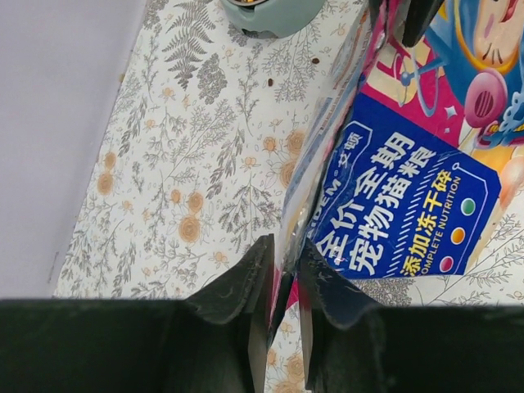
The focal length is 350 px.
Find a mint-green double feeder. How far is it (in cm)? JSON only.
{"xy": [276, 16], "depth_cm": 43.9}
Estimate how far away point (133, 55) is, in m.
0.592
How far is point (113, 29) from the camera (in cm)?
57.4
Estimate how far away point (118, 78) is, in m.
0.608
